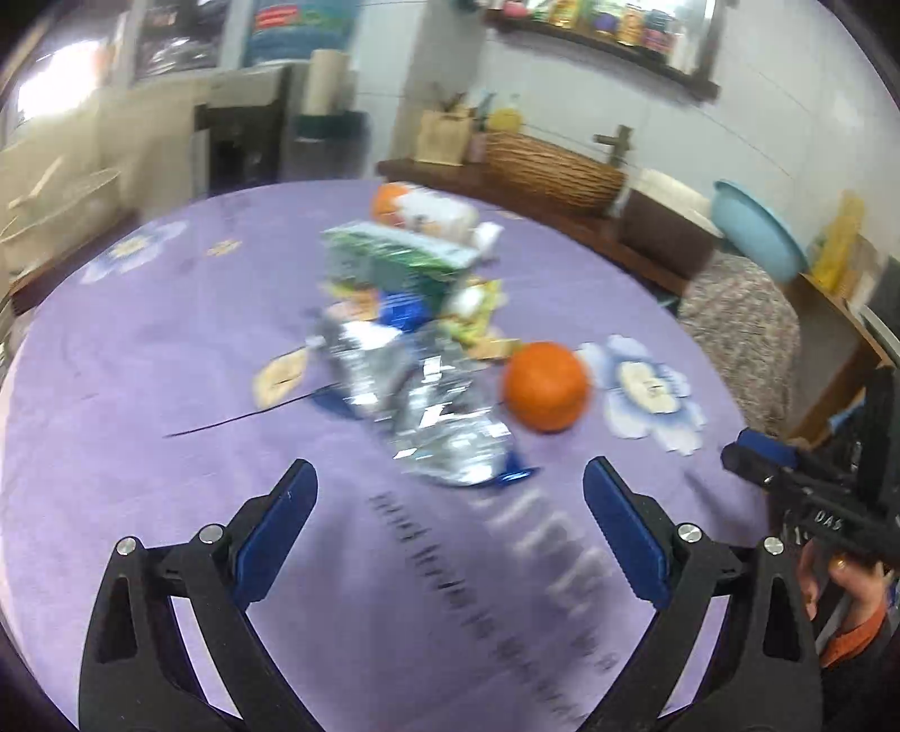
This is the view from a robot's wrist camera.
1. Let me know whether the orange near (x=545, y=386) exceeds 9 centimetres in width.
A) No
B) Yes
A
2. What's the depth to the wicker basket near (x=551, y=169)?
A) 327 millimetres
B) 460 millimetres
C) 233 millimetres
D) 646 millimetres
D
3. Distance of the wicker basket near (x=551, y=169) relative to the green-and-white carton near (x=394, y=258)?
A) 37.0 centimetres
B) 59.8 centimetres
B
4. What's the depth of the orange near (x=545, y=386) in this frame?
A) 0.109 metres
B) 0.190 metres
B
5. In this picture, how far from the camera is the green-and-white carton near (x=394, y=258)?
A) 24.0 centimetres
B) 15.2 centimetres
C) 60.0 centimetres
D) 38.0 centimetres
A
